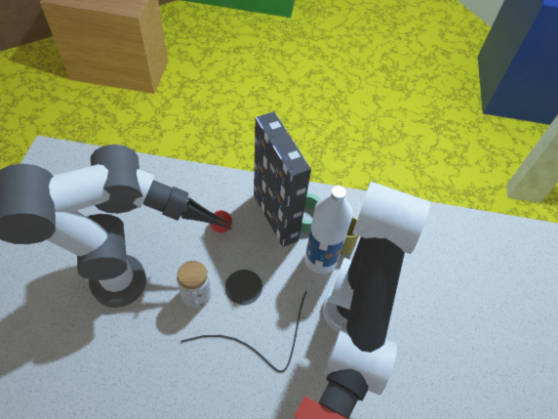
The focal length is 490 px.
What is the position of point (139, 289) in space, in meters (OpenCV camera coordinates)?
(-0.341, 0.197, 1.211)

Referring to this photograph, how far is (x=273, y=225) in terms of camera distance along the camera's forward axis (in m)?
1.335

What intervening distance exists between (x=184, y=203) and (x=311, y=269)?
396mm

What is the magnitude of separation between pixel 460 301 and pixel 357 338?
18.07 inches

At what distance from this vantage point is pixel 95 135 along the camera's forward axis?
2.710 meters

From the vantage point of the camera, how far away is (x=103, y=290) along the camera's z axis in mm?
1199

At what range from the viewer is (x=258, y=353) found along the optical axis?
1.163m

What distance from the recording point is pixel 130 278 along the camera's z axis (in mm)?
1204

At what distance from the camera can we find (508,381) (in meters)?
1.161

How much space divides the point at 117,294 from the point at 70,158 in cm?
49.5

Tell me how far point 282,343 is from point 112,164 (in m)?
0.568

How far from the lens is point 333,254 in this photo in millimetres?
1209

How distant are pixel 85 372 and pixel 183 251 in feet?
1.218

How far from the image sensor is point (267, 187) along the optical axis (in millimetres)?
1262

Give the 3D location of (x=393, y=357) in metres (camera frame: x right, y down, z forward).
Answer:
(0.221, 0.286, 0.940)

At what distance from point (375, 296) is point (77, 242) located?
0.600 m

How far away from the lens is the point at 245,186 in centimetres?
144.0

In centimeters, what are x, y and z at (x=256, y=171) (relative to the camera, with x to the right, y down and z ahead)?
(-6.1, -10.1, 131.3)
